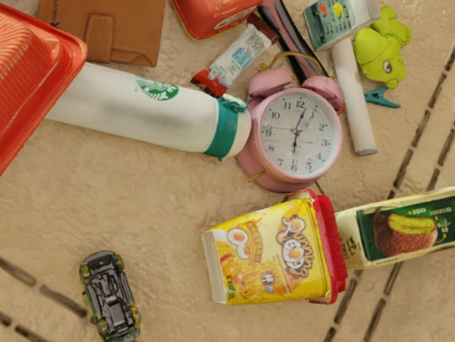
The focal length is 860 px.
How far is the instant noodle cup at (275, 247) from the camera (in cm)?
88.0
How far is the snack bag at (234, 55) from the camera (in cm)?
95.1
